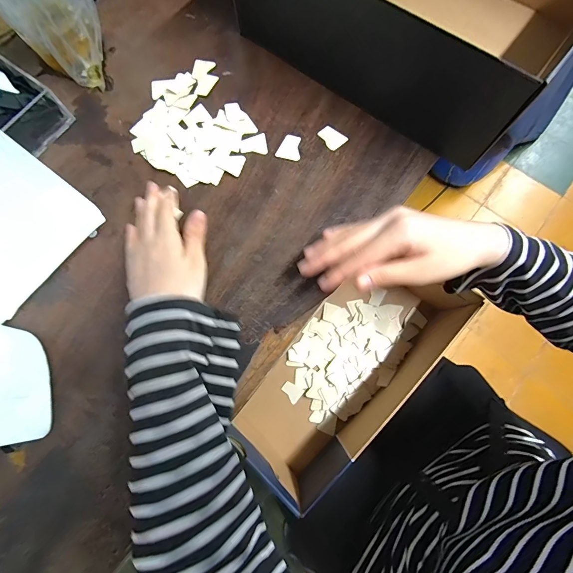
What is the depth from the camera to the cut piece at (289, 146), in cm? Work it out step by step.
Opposite edges: (289, 134), (289, 160)
Physical size across the view ~ 3.0 cm
Size in the image = 160 - 134 = 26 px
Focal length ~ 330 px
Depth = focal length * physical size / size in the image = 330 * 3.0 / 26 = 38.1 cm
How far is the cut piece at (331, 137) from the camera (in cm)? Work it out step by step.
Opposite edges: (324, 126), (340, 147)
Physical size across the view ~ 2.9 cm
Size in the image = sqrt((340 - 324)**2 + (147 - 126)**2) = 26 px
Depth = focal length * physical size / size in the image = 330 * 2.9 / 26 = 36.8 cm
